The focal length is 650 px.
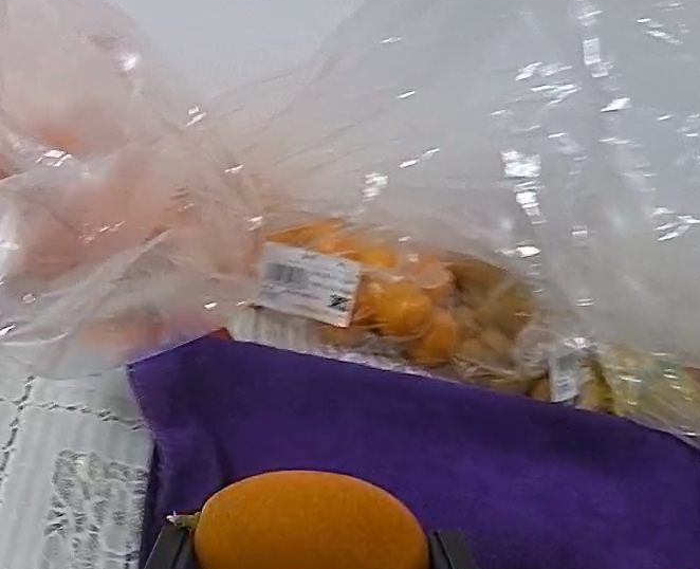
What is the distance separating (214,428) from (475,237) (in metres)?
0.146

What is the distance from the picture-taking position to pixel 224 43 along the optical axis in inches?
15.50

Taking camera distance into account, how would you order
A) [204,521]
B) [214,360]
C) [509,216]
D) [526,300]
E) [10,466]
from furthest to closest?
[526,300]
[214,360]
[10,466]
[509,216]
[204,521]

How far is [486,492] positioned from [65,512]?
0.206 metres

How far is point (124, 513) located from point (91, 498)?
1.5 centimetres

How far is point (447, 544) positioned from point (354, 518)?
1.7 cm

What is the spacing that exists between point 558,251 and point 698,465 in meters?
0.248

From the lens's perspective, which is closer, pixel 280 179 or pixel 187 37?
pixel 280 179

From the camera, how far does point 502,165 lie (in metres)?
0.202

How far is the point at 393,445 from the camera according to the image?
12.35 inches

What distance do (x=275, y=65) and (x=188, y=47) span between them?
57mm

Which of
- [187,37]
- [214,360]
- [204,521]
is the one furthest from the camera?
[187,37]

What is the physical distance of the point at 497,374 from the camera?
36.6 centimetres

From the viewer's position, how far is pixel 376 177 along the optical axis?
0.227m

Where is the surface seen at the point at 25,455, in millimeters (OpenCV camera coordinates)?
(-138, 70, 246)

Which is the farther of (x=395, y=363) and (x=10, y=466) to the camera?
(x=395, y=363)

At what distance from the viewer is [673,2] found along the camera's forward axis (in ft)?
0.870

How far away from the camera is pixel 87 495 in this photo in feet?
0.797

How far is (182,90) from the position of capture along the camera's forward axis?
0.759 ft

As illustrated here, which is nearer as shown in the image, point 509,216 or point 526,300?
point 509,216

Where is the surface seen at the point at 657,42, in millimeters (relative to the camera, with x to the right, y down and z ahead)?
(146, -119, 272)

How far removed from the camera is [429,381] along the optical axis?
31.9 cm

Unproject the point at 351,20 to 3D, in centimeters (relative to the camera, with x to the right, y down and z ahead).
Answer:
(0.2, -10.9, 25.3)
